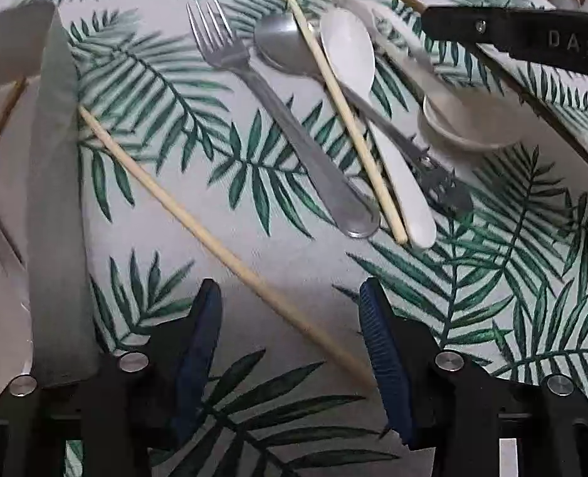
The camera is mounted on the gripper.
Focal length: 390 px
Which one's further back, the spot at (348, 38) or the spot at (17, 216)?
spot at (348, 38)

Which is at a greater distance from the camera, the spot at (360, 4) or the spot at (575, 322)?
spot at (360, 4)

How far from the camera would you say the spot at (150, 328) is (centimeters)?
13.6

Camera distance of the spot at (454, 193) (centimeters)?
17.8

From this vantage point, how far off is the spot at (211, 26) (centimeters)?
22.2

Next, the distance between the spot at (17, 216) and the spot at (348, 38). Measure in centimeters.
20.4

